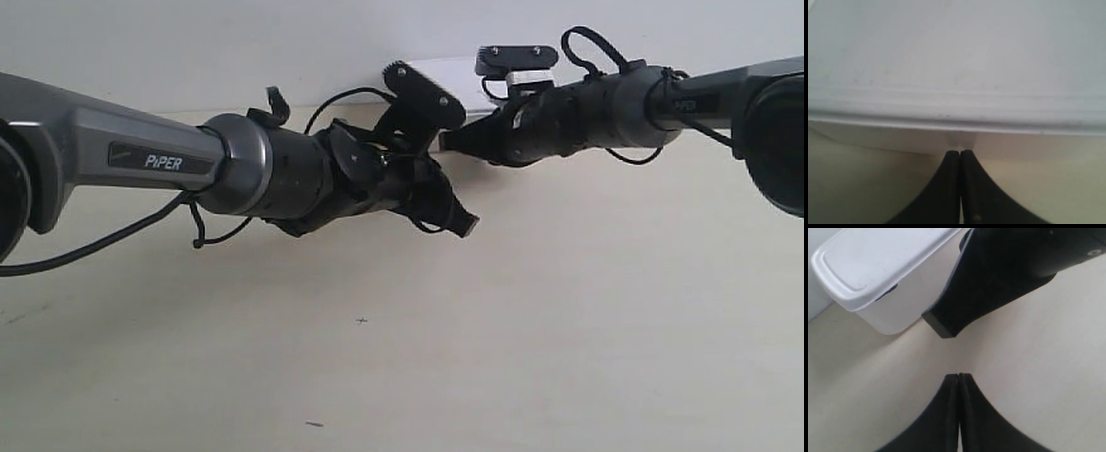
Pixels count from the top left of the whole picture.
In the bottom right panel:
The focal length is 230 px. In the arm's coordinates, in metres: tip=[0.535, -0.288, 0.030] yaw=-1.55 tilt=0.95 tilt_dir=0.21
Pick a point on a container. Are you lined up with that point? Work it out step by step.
Container: pixel (878, 256)
Spot straight below the gripper: (977, 415)
Gap right in the picture ~ -0.074 m
Gap up in the picture ~ 0.128 m
Picture right, in the arm's axes = (cos(yaw), sin(yaw)) = (cos(-1.55), sin(-1.55)) = (0.021, -1.000)
Picture up, in the arm's axes = (-sin(yaw), cos(yaw)) = (1.000, 0.021)
Move = gap right * picture right + gap up * picture up = -0.074 * (0.021, -1.000) + 0.128 * (1.000, 0.021) = (0.126, 0.077) m
New position = tip + move = (0.535, -0.288) + (0.126, 0.077) = (0.661, -0.211) m
Distance to move = sqrt(0.126**2 + 0.077**2) = 0.148 m
Lined up (within 0.02 m)? 0.148 >= 0.02, so no
